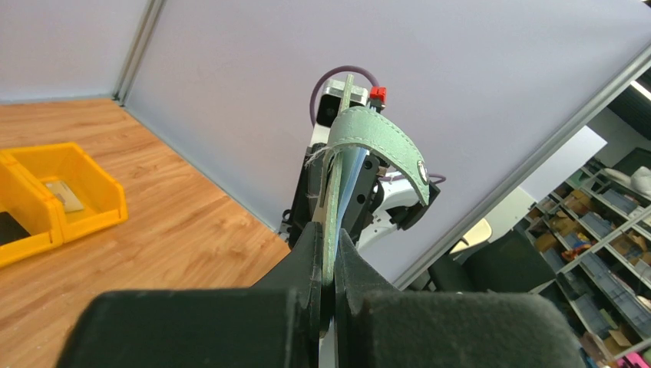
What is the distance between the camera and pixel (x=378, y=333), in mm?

The camera is 32 millimeters from pixel (x=378, y=333).

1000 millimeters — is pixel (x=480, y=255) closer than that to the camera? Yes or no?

No.

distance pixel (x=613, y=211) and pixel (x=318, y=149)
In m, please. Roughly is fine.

It's about 5.81 meters.

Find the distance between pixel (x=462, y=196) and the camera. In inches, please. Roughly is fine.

Looks like 34 inches.

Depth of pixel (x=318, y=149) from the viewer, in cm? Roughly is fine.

Depth: 30 centimeters.

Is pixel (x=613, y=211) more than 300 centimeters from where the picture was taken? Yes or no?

Yes.

